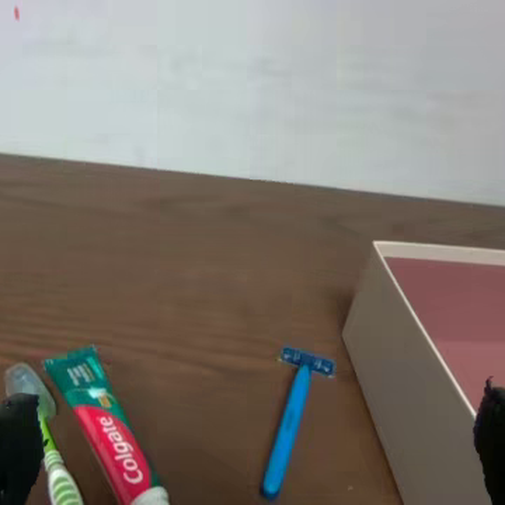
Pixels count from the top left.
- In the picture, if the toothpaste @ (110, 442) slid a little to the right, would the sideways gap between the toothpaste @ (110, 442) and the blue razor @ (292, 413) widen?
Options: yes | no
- no
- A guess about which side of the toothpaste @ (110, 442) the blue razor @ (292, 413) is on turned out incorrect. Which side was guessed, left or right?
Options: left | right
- left
